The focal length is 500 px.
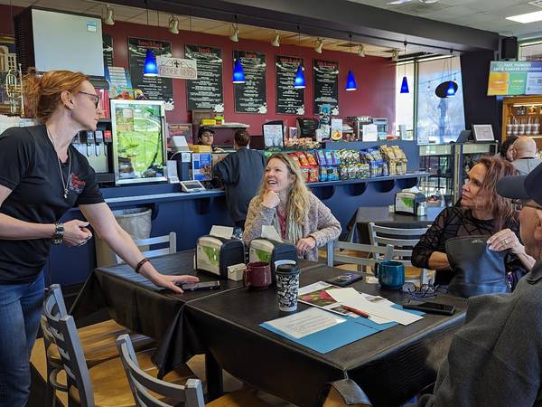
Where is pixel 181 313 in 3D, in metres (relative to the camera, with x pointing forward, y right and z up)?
(1.91, -0.34, -0.41)

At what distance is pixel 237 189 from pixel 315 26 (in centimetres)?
288

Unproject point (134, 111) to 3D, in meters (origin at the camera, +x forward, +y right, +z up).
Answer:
(5.02, -1.34, 0.90)

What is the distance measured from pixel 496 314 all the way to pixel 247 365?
0.90 m

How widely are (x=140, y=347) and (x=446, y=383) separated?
70.4 inches

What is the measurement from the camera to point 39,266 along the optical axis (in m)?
1.95

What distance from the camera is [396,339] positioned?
5.01 feet

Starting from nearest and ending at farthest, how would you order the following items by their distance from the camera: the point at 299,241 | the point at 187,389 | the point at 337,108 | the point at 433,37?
the point at 187,389 < the point at 299,241 < the point at 433,37 < the point at 337,108

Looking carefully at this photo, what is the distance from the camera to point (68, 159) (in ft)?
6.57

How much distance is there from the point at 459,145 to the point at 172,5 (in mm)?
5046

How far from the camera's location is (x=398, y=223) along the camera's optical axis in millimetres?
3819

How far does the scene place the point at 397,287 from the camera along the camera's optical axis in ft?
6.55

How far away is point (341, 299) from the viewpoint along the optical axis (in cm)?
189

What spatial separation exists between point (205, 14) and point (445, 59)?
6889mm

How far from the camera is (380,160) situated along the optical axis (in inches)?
256

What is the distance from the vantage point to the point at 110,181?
15.7ft

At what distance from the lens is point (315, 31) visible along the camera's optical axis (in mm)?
7059

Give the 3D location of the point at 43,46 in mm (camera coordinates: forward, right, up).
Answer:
(4700, -2065, 1428)

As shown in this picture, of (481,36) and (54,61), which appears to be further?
(481,36)

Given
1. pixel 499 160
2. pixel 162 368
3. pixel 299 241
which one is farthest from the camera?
pixel 299 241

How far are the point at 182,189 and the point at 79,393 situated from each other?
11.1ft

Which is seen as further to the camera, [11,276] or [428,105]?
[428,105]

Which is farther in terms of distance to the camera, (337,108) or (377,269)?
(337,108)
